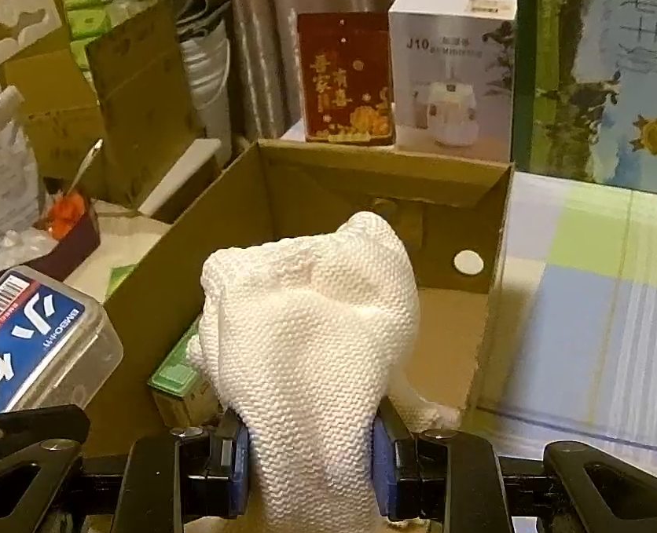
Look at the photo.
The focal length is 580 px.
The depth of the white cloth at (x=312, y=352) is 5.0 inches.
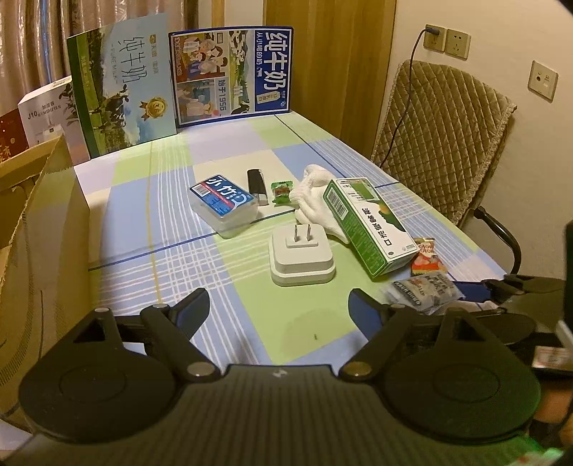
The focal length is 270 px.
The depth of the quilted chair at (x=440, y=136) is 26.6 inches.
